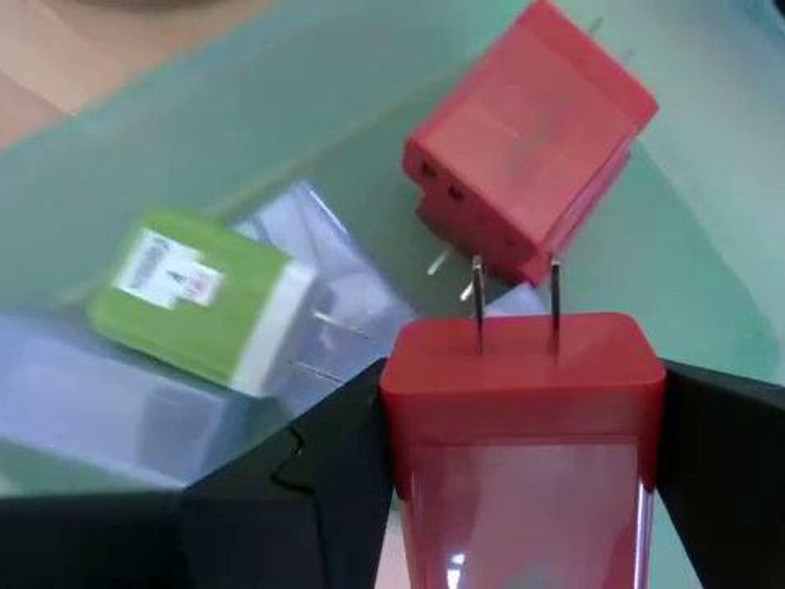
Suppose the image is mirrored top-to-bottom; is the green-and-white block at <197, 306> then positioned higher in it than the red plug block at <522, 429>?
=> no
Which side of the red plug block at <522, 429> is the midpoint between the green-and-white block at <197, 306> and the red plug block at <522, 429>, left or right?
=> left
To push the green-and-white block at <197, 306> off the nearer of the photo's left and right edges, which side of it do I poke, right or left?
=> right
